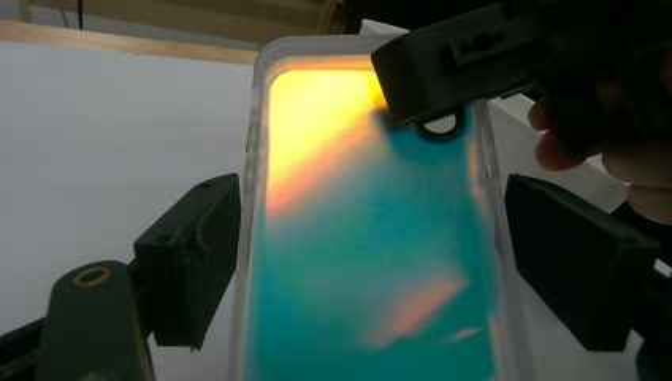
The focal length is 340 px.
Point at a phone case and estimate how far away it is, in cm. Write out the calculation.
Pixel: (376, 299)
Opposite edges: (242, 206), (501, 208)
Span in the image = √((501 - 242)² + (208 - 206)²) = 259 px
Real span ≈ 6.5 cm
Distance = focal length × real span / span in the image = 340 × 6.5 / 259 = 8.5 cm
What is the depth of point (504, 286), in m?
0.079
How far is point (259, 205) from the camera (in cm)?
8.7
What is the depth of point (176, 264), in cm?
6.3
